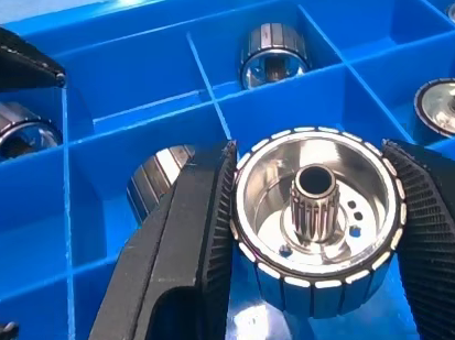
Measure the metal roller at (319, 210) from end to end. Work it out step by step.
Actual span ≈ 3.8 cm
Edges: (309, 315), (328, 128)
Span in the image = sqrt((328 - 309)^2 + (315 - 128)^2) = 188 px
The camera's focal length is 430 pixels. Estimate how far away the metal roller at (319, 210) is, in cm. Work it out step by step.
Distance = focal length * actual span / span in the image = 430 * 3.8 / 188 = 8.7 cm
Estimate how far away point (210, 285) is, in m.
0.063
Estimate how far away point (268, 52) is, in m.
0.183
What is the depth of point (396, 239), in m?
0.079
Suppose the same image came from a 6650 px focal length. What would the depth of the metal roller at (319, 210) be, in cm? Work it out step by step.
Distance = focal length * actual span / span in the image = 6650 * 3.8 / 188 = 134.4 cm
